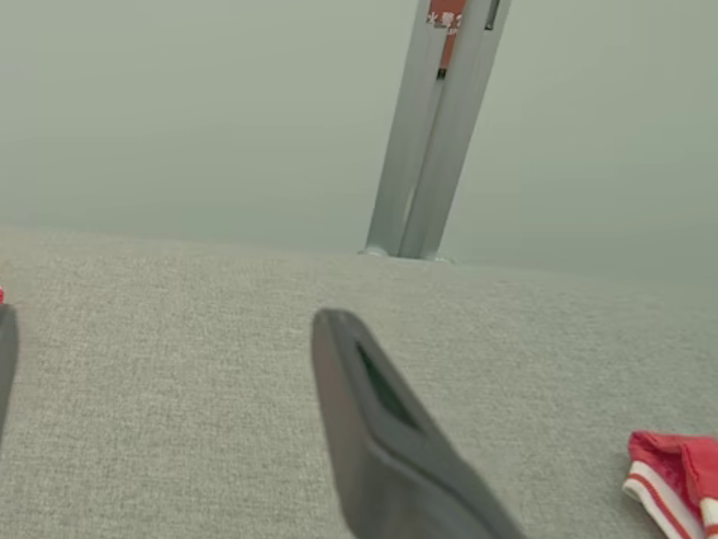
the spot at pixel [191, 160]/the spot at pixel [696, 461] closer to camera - The spot at pixel [696, 461].
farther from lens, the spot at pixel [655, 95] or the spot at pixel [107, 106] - The spot at pixel [655, 95].
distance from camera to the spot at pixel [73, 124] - 686 millimeters.
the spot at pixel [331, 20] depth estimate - 694 millimeters.
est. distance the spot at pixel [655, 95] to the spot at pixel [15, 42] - 602 millimeters.
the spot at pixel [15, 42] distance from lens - 640 millimeters.
